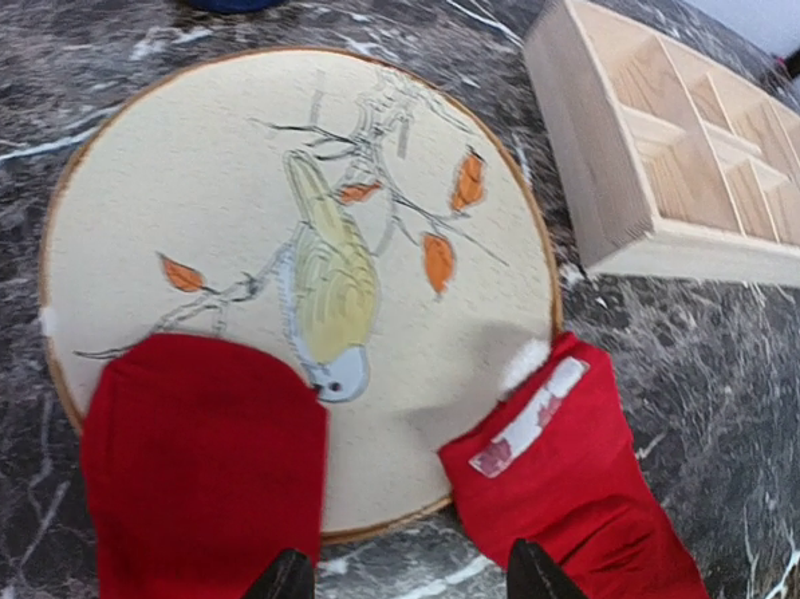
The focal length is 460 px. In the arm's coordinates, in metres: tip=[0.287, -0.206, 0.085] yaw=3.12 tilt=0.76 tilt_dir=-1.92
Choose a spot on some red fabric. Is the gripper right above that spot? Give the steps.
Red fabric: at (204, 445)
Going straight down, the gripper lands at: (364, 532)
Error right in the picture ≈ -0.051 m
Error up in the picture ≈ 0.026 m
Picture right, in the arm's axes = (cos(yaw), sin(yaw)) = (cos(3.12), sin(3.12)) = (-1.000, 0.022)
Picture up, in the arm's axes = (-sin(yaw), cos(yaw)) = (-0.022, -1.000)
Move = error right × picture right + error up × picture up = -0.051 × (-1.000, 0.022) + 0.026 × (-0.022, -1.000) = (0.050, -0.027) m
New position = tip + move = (0.287, -0.206) + (0.050, -0.027) = (0.337, -0.233) m
Length of the move = √(0.050² + (-0.027)²) = 0.057 m
Lined up (within 0.02 m)? 0.057 ≥ 0.02, so no
